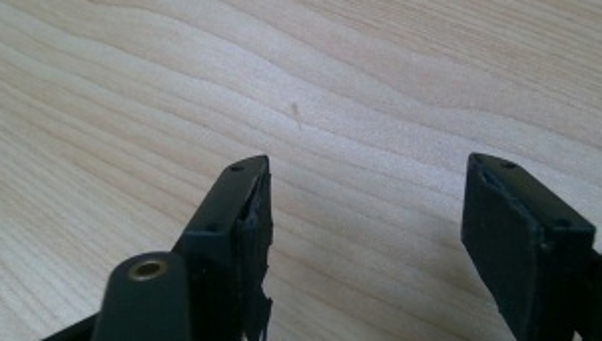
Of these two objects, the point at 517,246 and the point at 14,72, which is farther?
the point at 14,72

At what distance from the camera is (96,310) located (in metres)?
0.125

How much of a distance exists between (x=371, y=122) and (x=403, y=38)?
0.109ft

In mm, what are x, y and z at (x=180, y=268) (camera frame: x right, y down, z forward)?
(-17, 14, 65)

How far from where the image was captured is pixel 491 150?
123 mm

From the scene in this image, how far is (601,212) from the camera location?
0.112 metres

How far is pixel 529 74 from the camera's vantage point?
13.0cm

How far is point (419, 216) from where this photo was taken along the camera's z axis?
0.119m

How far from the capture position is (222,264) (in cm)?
6.9

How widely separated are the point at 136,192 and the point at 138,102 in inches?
1.27

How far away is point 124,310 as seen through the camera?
58 mm

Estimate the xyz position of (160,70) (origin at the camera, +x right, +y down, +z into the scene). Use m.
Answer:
(-0.048, -0.035, 0.153)

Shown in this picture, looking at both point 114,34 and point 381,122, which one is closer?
point 381,122

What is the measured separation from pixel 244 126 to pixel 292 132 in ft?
0.052

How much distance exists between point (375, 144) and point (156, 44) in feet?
0.287

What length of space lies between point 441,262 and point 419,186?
22mm

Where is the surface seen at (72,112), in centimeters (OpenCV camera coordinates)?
(-7.7, -2.0, 15.2)

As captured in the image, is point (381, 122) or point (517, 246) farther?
point (381, 122)

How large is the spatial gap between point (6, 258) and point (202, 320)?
9.5 cm

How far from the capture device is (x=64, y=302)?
127 millimetres

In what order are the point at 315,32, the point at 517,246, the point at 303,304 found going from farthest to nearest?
1. the point at 315,32
2. the point at 303,304
3. the point at 517,246

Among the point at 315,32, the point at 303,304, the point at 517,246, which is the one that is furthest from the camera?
the point at 315,32

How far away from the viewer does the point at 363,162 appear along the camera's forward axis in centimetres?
12.8
